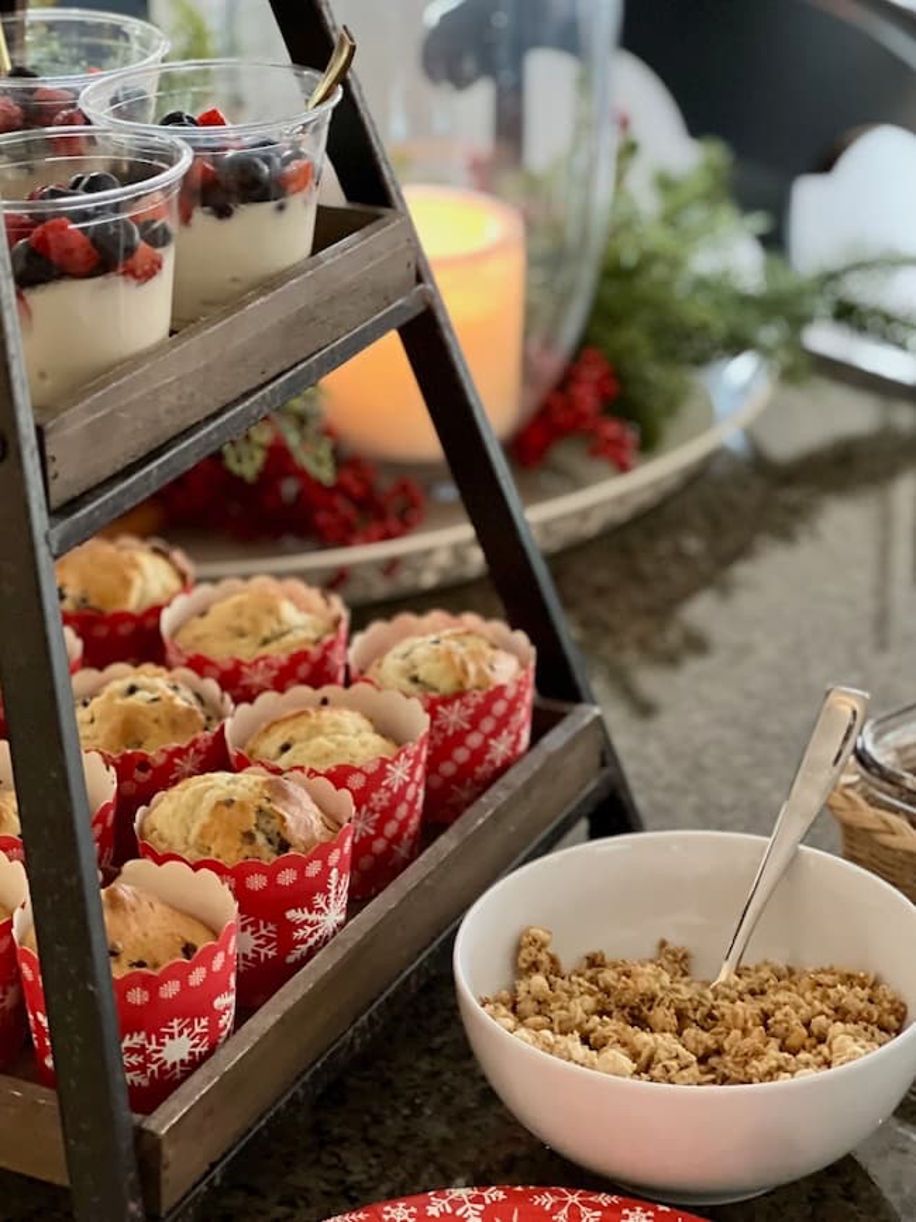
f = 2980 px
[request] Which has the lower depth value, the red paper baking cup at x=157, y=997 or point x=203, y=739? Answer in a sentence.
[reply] Of the two, the red paper baking cup at x=157, y=997 and point x=203, y=739, the one nearest the camera is the red paper baking cup at x=157, y=997.
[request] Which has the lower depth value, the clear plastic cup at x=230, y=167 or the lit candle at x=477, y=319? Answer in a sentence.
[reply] Of the two, the clear plastic cup at x=230, y=167 and the lit candle at x=477, y=319, the one nearest the camera is the clear plastic cup.
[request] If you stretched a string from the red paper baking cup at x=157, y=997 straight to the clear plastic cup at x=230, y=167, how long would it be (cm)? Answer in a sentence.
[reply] As the crow flies, the red paper baking cup at x=157, y=997 to the clear plastic cup at x=230, y=167 is 26.2 centimeters.
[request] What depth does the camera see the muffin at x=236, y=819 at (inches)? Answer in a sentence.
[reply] The z-distance from the camera to the muffin at x=236, y=819 is 39.4 inches.
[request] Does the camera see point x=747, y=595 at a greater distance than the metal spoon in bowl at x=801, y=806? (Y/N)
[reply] Y
